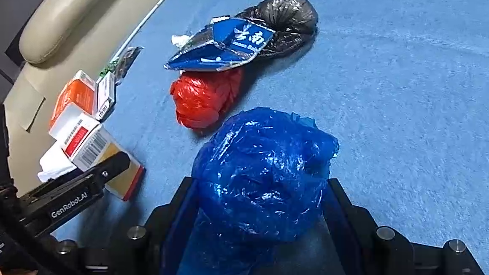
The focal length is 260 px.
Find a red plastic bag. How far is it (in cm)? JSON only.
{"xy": [205, 97], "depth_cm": 21.7}
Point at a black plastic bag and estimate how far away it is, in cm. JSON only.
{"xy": [287, 19], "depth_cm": 23.4}
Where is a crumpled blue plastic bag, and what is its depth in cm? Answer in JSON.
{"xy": [262, 175], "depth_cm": 10.6}
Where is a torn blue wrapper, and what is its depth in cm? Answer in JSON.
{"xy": [226, 46], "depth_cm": 22.3}
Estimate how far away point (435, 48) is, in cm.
18.1
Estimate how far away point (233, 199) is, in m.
0.103
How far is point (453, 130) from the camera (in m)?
0.142
